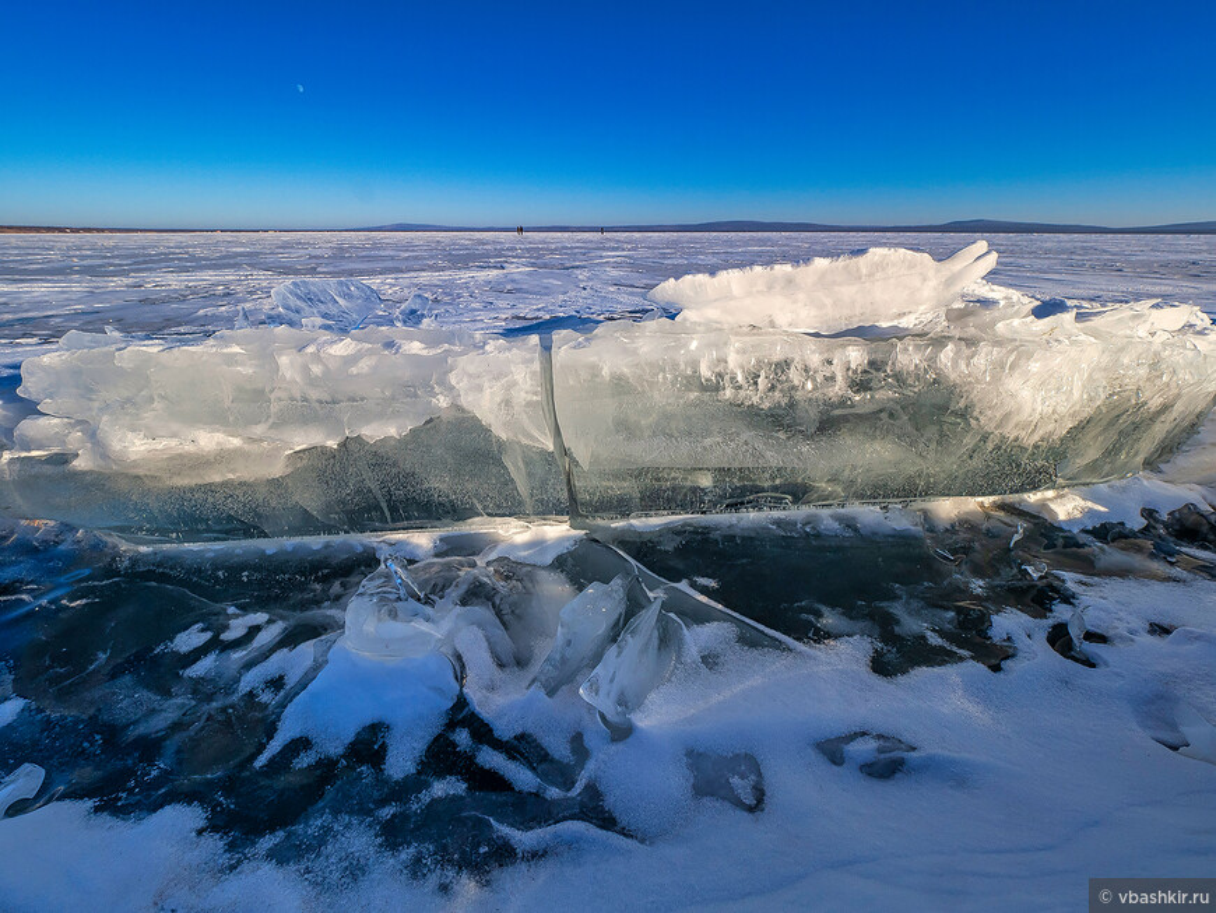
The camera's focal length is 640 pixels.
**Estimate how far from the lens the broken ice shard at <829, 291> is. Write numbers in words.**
One hundred fifty-five centimetres.

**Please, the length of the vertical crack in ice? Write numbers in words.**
Forty-three centimetres.

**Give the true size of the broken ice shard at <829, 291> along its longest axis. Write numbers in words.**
Eighty-four centimetres.

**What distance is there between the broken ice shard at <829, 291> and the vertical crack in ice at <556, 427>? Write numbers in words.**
Seventy-five centimetres.

